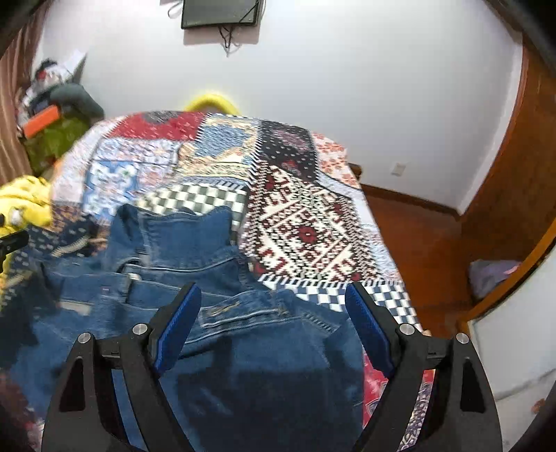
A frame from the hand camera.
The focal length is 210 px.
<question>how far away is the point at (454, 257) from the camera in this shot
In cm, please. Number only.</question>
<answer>113</answer>
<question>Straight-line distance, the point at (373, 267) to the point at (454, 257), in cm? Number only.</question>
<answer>142</answer>
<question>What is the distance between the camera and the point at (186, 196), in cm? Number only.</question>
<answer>30</answer>
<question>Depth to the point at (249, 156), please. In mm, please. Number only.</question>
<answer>368</answer>
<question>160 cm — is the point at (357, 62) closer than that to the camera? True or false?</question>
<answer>true</answer>
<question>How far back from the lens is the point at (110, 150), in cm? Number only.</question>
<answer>35</answer>
